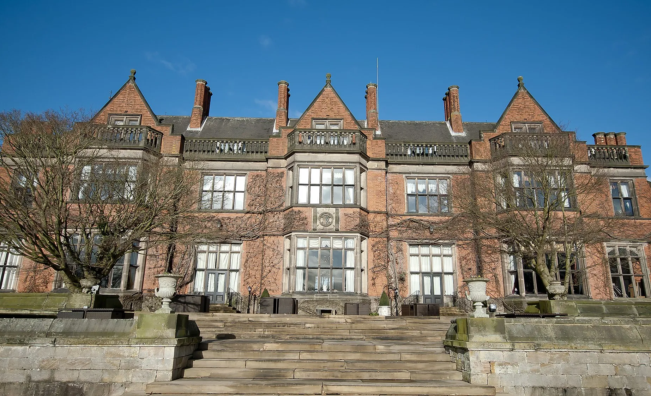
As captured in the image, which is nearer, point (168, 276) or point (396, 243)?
point (168, 276)

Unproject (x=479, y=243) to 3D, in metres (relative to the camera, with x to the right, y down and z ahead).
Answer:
(7.65, 2.26, 22.10)

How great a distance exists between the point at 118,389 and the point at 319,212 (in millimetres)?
12835

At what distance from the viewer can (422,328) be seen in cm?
1511

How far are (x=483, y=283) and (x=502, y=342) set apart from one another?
1408 mm

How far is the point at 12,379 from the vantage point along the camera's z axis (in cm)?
1029

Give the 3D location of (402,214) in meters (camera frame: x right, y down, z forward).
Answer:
(3.96, 0.84, 22.96)

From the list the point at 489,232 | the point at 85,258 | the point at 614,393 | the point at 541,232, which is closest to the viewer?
the point at 614,393

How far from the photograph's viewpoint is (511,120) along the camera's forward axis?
25084 mm

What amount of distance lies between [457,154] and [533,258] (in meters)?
7.44

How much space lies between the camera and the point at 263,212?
73.8ft

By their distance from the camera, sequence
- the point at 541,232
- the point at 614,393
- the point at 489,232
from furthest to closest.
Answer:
the point at 489,232, the point at 541,232, the point at 614,393

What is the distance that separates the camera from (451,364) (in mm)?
11219

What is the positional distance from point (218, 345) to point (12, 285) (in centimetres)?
1512

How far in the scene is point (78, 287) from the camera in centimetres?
1528

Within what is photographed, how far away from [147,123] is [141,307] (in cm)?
1022

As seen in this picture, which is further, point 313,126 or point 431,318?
point 313,126

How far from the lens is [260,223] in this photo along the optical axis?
2248cm

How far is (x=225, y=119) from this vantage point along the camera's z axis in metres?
28.2

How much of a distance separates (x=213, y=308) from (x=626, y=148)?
22.9 metres

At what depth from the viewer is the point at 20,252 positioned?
1557 centimetres

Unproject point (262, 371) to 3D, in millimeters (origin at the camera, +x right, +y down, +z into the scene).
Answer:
(-1476, 4056, 10530)
